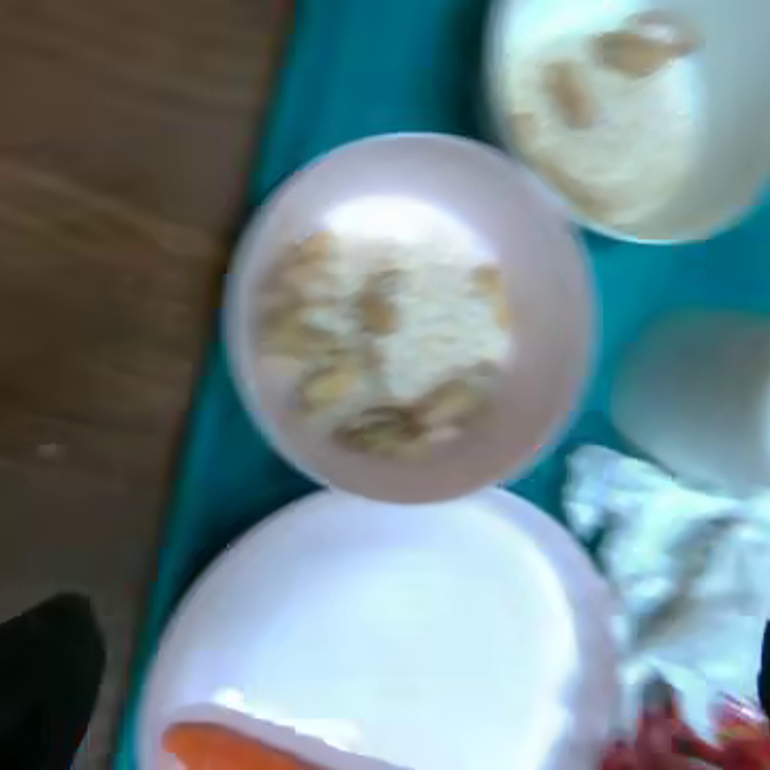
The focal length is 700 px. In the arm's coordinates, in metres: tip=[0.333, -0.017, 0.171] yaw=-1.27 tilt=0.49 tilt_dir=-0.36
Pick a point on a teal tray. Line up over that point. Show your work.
Teal tray: at (381, 73)
Spot straight below the gripper: (303, 463)
Gap right in the image ≈ 0.034 m
Gap up in the image ≈ 0.136 m
Image right, in the arm's axes = (cos(yaw), sin(yaw)) = (cos(-1.27), sin(-1.27)) = (0.296, -0.955)
Image up, in the arm's axes = (-sin(yaw), cos(yaw)) = (0.955, 0.296)
Move = gap right × image right + gap up × image up = 0.034 × (0.296, -0.955) + 0.136 × (0.955, 0.296) = (0.140, 0.008) m
Goal = tip + move = (0.333, -0.017) + (0.140, 0.008) = (0.473, -0.009) m
Length of the move = √(0.140² + 0.008²) = 0.140 m
Lined up to begin with (within 0.02 m)? 0.140 ≥ 0.02, so no
